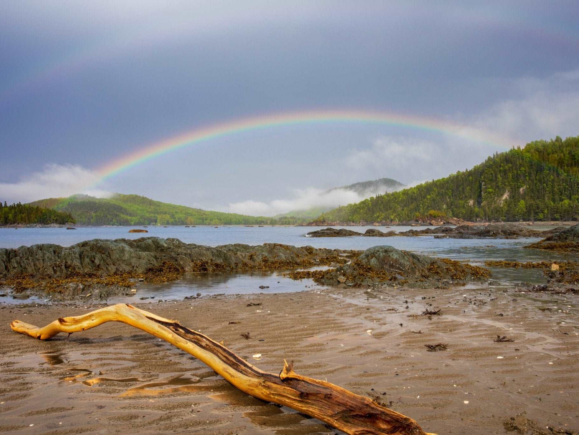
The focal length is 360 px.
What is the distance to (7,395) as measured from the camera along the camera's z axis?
15.6 feet

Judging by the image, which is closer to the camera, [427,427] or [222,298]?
[427,427]

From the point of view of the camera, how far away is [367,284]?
14851 mm

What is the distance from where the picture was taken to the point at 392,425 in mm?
3484

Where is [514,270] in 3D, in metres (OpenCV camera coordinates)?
(11.97, 2.81, 18.95)

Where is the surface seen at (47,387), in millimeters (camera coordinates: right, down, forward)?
(-3249, 2291, 4995)

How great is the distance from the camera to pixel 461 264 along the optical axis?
1782 centimetres

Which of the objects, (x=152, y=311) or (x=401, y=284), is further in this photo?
(x=401, y=284)

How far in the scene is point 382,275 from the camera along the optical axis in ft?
51.3

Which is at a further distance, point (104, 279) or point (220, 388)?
point (104, 279)

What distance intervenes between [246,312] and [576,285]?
40.3 ft

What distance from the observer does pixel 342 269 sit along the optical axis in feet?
54.0

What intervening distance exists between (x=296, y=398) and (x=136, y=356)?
11.5 ft

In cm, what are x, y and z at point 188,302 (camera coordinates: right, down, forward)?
(-330, 280, 1200)

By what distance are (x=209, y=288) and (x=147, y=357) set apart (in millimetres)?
9336

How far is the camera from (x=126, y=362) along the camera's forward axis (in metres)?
6.06

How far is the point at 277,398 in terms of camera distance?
4.34 m

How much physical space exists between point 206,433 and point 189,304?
8.13 meters

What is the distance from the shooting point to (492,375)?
5.18 meters

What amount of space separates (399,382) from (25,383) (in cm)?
520

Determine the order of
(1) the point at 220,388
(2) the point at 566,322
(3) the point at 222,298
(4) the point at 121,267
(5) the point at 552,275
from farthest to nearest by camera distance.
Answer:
(4) the point at 121,267 > (5) the point at 552,275 > (3) the point at 222,298 > (2) the point at 566,322 > (1) the point at 220,388

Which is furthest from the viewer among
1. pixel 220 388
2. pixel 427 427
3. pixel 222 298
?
pixel 222 298

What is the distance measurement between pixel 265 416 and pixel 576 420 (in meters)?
3.43
